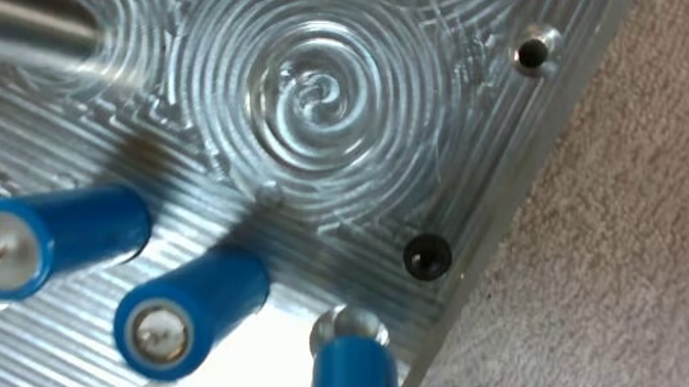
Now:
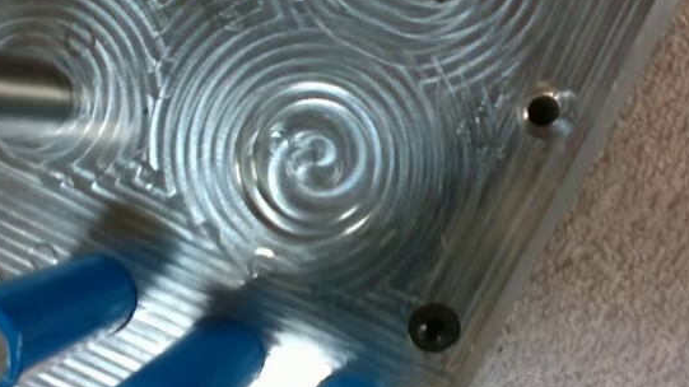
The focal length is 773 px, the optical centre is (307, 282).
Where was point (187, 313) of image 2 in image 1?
[199, 242]
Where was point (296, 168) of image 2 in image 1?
[302, 106]
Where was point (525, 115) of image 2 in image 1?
[516, 56]
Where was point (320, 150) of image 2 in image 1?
[325, 88]
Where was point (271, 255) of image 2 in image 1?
[279, 187]
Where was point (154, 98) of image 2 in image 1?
[173, 36]
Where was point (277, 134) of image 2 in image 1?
[285, 72]
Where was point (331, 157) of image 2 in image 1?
[335, 94]
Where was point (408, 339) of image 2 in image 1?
[403, 267]
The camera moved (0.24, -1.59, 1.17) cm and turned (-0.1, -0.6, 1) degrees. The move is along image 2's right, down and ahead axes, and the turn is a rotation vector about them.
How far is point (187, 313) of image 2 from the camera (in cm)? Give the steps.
Match in image 1: (199, 242)
Lens distortion: small
Corrected for the turn = (199, 242) rotated by (0.1, 0.6, -1) degrees = (207, 243)
Parallax in y = 243 − 313 = -70 px
Pixels from centre = 243 − 282 = -39 px
Depth = (focal length × move down − pixels from centre × move ahead) / parallax = (773 × (-1.59) − (-39) × 1.17) / (-70) = (-1229.07 − (-45.63)) / (-70) = -1183.44 / (-70) = 16.9 cm
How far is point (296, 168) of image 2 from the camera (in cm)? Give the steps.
Match in image 1: (302, 106)
Lens distortion: small
Corrected for the turn = (302, 106) rotated by (0.1, 0.6, -1) degrees = (307, 105)
Parallax in y = 105 − 168 = -63 px
Pixels from centre = 105 − 282 = -177 px
Depth = (focal length × move down − pixels from centre × move ahead) / parallax = (773 × (-1.59) − (-177) × 1.17) / (-63) = (-1229.07 − (-207.09)) / (-63) = -1021.98 / (-63) = 16.2 cm
